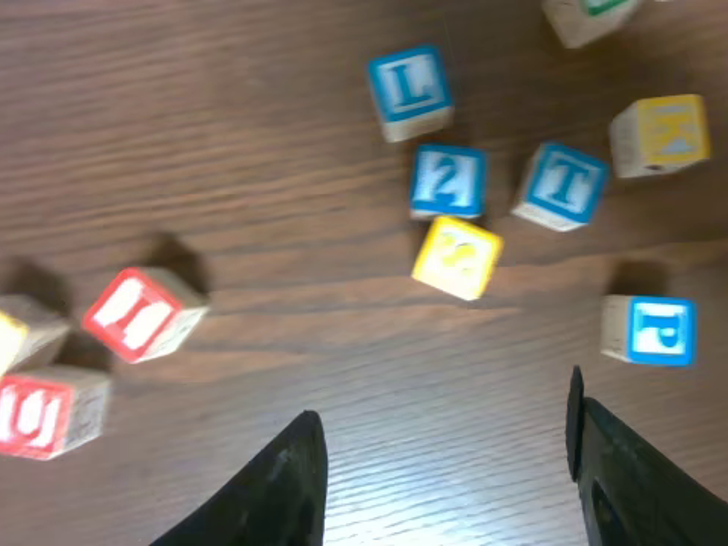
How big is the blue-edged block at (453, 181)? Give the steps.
Physical size ≈ 3.2 cm
Endpoints: (413, 181), (484, 181)
Size in the image = 484 − 413 = 71 px
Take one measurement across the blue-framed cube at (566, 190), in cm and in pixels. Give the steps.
Physical size ≈ 3.4 cm
Endpoints: (527, 175), (598, 202)
Size in the image = √((598 − 527)² + (202 − 175)²) = 76 px
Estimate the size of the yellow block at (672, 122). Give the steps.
Physical size ≈ 3.1 cm
Endpoints: (669, 97), (677, 164)
Size in the image = √((677 − 669)² + (164 − 97)²) = 67 px
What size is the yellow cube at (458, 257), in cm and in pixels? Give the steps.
Physical size ≈ 3.2 cm
Endpoints: (425, 243), (492, 272)
Size in the image = √((492 − 425)² + (272 − 243)²) = 73 px
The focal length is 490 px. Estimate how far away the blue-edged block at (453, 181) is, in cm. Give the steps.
Depth = focal length × physical size / size in the image = 490 × 3.2 / 71 = 22.1 cm
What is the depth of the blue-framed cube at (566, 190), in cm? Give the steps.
Depth = focal length × physical size / size in the image = 490 × 3.4 / 76 = 21.9 cm
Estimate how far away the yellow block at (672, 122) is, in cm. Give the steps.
Depth = focal length × physical size / size in the image = 490 × 3.1 / 67 = 22.7 cm
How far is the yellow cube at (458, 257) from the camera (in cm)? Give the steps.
Depth = focal length × physical size / size in the image = 490 × 3.2 / 73 = 21.5 cm
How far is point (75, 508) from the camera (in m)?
0.232
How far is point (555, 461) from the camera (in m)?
0.245
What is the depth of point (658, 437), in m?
0.249
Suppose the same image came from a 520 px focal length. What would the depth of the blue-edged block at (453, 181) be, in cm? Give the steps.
Depth = focal length × physical size / size in the image = 520 × 3.2 / 71 = 23.4 cm
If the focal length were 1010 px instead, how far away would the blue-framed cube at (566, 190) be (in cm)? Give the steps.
Depth = focal length × physical size / size in the image = 1010 × 3.4 / 76 = 45.2 cm
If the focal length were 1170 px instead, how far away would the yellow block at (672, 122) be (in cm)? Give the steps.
Depth = focal length × physical size / size in the image = 1170 × 3.1 / 67 = 54.1 cm
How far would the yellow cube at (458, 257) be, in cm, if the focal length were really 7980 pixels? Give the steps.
Depth = focal length × physical size / size in the image = 7980 × 3.2 / 73 = 349.8 cm
